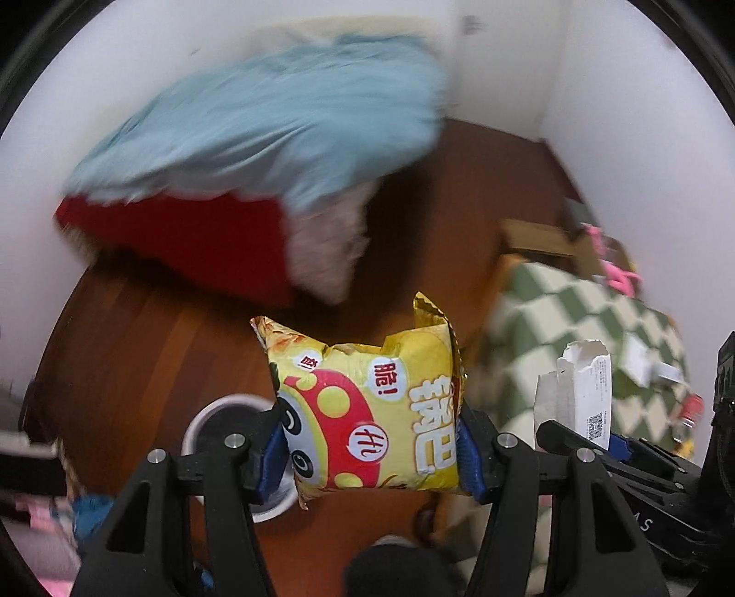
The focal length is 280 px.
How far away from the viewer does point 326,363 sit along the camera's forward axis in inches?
3.47

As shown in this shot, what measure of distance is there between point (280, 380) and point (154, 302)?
1227 millimetres

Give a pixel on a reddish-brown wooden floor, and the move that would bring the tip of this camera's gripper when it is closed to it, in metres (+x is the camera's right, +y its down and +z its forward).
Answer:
[147,349], offset (-0.857, 0.111, 0.697)

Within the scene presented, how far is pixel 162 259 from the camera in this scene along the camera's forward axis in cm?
81.2

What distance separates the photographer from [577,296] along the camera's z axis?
0.443m

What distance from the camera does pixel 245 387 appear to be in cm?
78.8

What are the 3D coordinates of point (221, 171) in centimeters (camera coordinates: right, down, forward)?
(-30.1, -28.2, 46.0)

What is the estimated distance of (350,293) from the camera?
970 mm

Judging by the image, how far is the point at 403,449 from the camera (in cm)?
8.2

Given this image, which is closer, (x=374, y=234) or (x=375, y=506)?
(x=375, y=506)

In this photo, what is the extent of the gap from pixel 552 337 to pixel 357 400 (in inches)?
17.21

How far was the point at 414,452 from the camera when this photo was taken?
0.268ft

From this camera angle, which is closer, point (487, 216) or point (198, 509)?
point (198, 509)

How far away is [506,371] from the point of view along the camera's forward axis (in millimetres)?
384

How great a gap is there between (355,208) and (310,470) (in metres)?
0.561

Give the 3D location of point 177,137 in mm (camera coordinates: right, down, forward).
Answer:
(-500, -450, 493)

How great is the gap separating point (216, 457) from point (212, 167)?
1.929 ft

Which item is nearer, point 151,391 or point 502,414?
point 502,414

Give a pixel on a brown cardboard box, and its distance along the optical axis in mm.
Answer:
[538, 237], 863 mm
